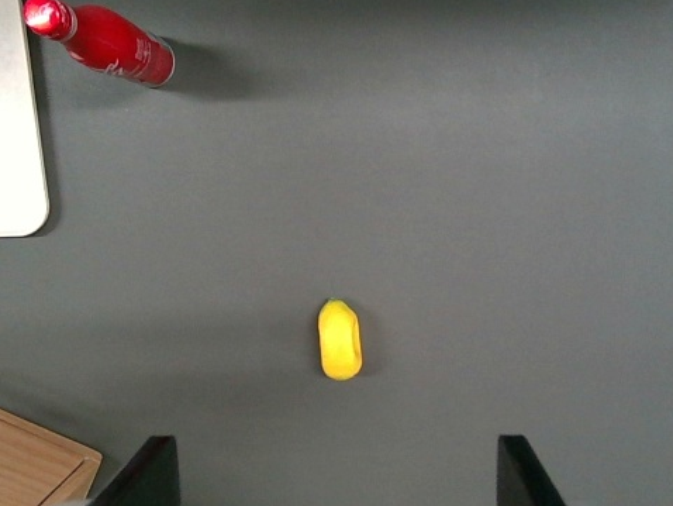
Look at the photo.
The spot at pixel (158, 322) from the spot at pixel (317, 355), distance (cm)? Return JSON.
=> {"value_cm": 18.1}
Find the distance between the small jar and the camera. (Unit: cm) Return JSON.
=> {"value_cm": null}
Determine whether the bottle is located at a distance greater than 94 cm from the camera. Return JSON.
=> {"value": false}
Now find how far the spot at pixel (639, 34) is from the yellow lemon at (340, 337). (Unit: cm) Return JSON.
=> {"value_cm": 43.7}
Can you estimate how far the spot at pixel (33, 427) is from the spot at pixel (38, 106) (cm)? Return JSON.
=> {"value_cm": 35.9}
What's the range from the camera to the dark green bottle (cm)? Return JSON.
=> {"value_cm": null}
